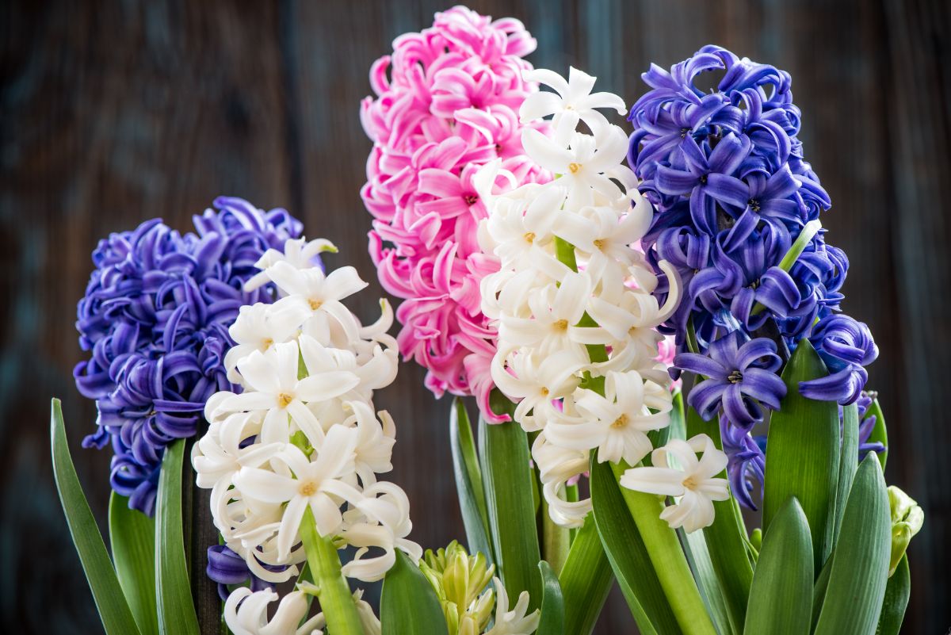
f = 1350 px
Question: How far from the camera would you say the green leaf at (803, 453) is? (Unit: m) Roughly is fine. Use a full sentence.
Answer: The camera sees the green leaf at (803, 453) at a depth of 0.40 metres.

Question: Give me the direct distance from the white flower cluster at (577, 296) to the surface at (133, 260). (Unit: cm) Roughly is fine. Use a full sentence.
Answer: The surface at (133, 260) lies at a distance from the white flower cluster at (577, 296) of about 17 centimetres.

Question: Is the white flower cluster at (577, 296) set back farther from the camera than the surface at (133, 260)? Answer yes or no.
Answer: No.

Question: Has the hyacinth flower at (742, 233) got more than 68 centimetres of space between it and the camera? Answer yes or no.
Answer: No.

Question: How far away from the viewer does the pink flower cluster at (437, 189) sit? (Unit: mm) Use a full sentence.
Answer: The pink flower cluster at (437, 189) has a depth from the camera of 455 millimetres.

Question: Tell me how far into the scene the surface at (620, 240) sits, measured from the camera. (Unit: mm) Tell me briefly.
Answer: The surface at (620, 240) is at a depth of 400 millimetres.

